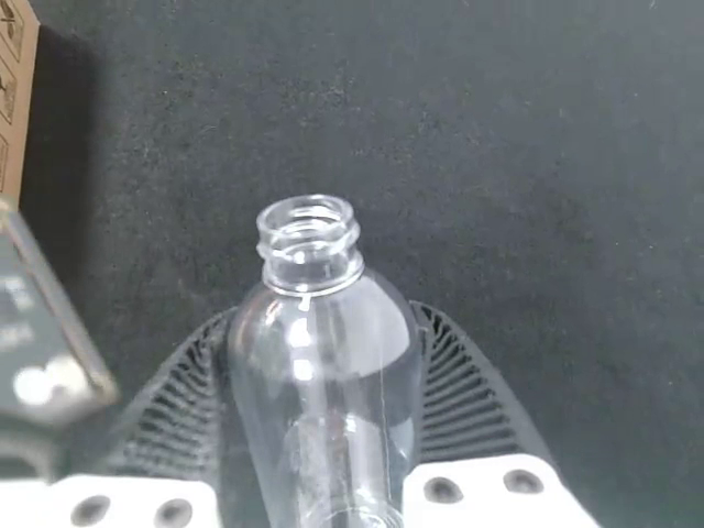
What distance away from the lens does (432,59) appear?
0.27m

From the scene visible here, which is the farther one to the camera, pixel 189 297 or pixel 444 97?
pixel 444 97

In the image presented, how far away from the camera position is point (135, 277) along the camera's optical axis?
218 millimetres

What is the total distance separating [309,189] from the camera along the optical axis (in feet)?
0.79

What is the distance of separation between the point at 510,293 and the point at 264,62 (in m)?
0.17

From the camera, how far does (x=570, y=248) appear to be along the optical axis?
24.6 centimetres

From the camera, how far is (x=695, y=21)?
0.30 metres

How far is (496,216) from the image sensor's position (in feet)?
0.81

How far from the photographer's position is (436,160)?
0.828ft

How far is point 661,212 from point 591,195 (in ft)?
0.12

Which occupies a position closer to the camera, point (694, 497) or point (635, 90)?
point (694, 497)

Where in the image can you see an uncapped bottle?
(311, 237)

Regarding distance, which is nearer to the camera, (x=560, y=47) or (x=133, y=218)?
(x=133, y=218)

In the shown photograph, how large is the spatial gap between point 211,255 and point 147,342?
4.5 cm

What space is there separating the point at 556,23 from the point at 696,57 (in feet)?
0.29

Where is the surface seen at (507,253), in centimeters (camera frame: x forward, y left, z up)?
(24.1, -7.8, 0.2)

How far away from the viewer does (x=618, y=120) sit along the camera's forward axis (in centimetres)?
27.1

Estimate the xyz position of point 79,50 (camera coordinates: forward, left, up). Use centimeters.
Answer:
(24.9, 13.3, 10.4)
